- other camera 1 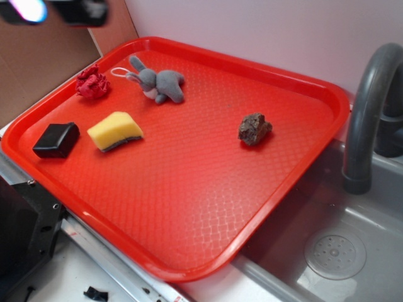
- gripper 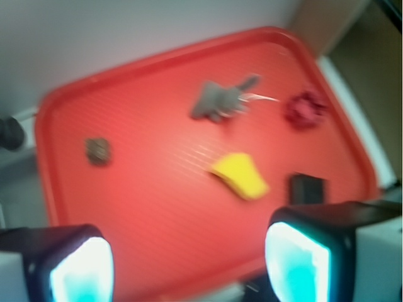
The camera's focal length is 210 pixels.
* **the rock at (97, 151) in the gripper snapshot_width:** 32 millimetres
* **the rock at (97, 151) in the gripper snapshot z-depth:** 268 millimetres
